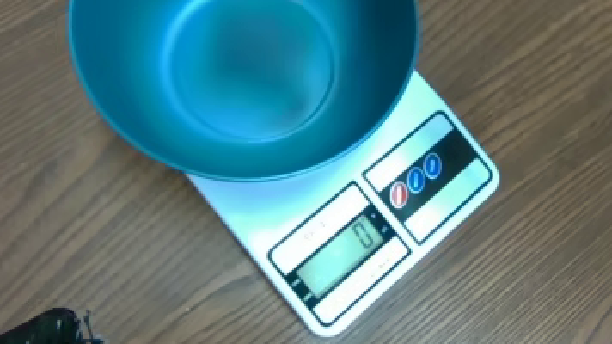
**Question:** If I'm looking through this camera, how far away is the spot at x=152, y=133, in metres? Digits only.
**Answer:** 0.30

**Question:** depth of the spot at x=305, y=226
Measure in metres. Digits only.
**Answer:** 0.33

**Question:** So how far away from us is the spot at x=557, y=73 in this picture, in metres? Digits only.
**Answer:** 0.38

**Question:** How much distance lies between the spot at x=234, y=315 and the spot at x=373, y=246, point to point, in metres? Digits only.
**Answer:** 0.09

